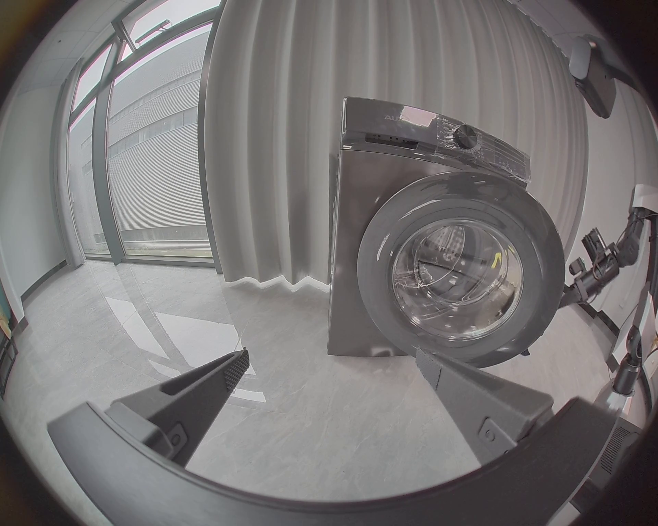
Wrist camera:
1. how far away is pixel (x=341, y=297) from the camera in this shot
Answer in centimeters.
about 53.1 cm
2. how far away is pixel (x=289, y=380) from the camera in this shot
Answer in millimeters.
about 579 mm
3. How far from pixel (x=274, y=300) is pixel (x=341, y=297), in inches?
about 23.4 in
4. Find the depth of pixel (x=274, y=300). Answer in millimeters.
about 998 mm
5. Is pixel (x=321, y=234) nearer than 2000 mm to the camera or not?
yes
